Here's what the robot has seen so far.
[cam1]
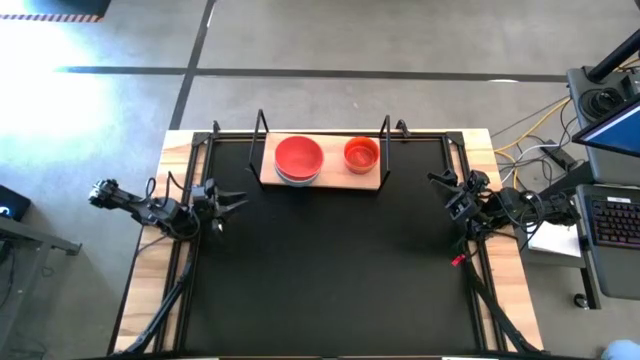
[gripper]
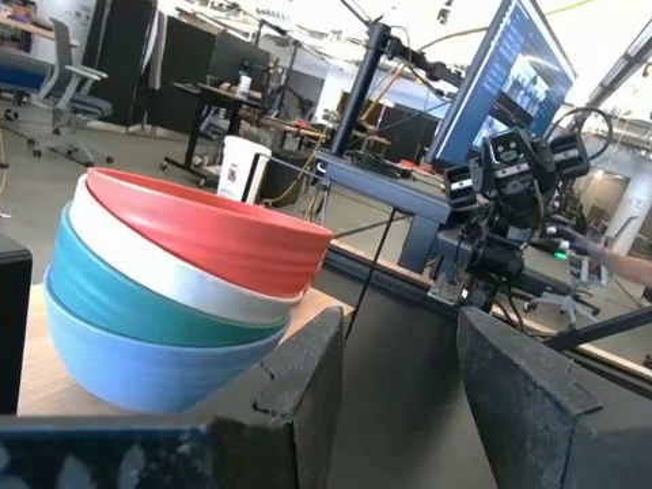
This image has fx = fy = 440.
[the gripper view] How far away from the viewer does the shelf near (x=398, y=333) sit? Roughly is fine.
~0.6 m
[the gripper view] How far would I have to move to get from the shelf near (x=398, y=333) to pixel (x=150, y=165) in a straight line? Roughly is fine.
~3.8 m
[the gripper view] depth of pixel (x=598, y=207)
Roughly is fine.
~4.0 m
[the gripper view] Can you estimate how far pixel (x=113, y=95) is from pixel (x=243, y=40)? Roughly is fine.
~1.3 m
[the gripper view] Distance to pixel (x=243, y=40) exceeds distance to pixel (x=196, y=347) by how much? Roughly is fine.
~4.0 m
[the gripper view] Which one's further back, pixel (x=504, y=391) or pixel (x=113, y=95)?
pixel (x=113, y=95)
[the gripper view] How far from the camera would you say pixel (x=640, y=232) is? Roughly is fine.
~3.8 m
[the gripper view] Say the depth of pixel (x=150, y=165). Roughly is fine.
~3.9 m
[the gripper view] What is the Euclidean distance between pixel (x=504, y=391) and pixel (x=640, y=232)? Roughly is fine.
~4.8 m
